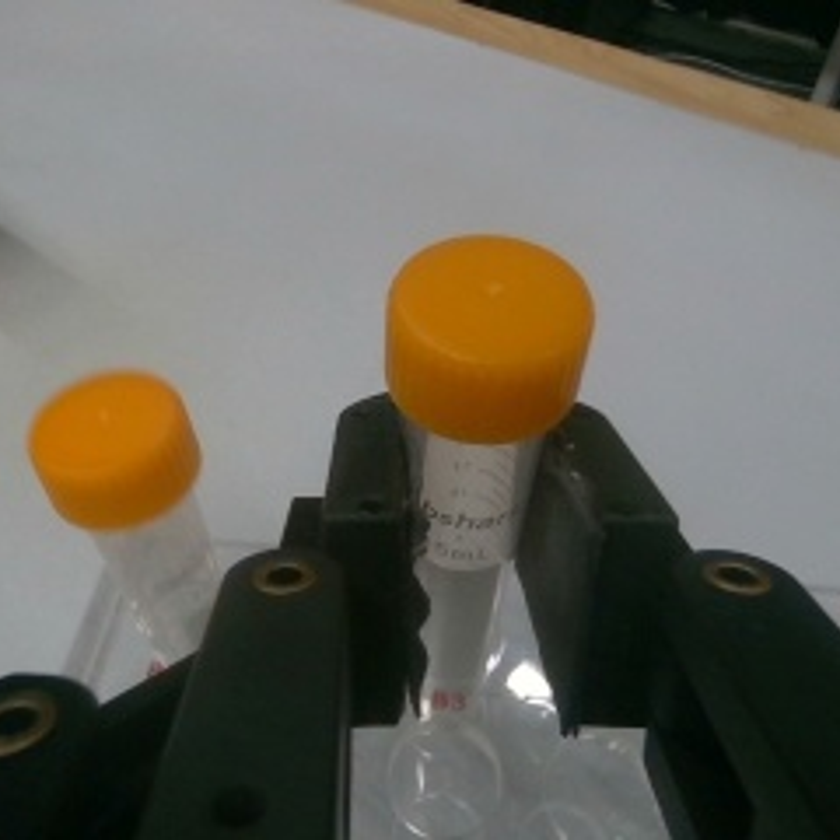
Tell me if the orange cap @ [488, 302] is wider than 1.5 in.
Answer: Nope
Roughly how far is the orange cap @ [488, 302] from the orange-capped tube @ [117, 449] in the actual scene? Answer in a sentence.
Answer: The segment joining the orange cap @ [488, 302] and the orange-capped tube @ [117, 449] has a length of 2.2 in.
